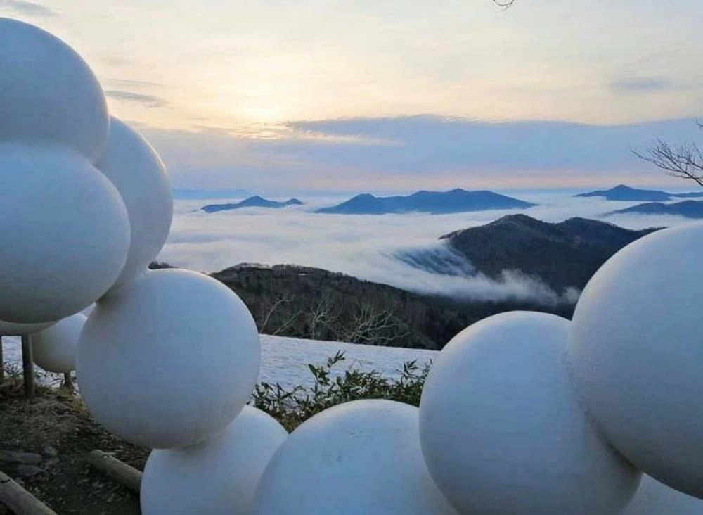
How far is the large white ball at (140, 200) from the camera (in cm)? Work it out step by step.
Edges: (112, 117), (129, 282)
True size ≈ 38.6 cm
Apparent size = √((129 − 112)² + (282 − 117)²) = 166 px
Focal length ≈ 680 px
Depth = focal length × true size / apparent size = 680 × 38.6 / 166 = 158.1 cm
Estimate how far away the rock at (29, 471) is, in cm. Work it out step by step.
Edges: (17, 470), (44, 471)
True size ≈ 12.2 cm
Apparent size = √((44 − 17)² + (471 − 470)²) = 27 px
Depth = focal length × true size / apparent size = 680 × 12.2 / 27 = 307.3 cm
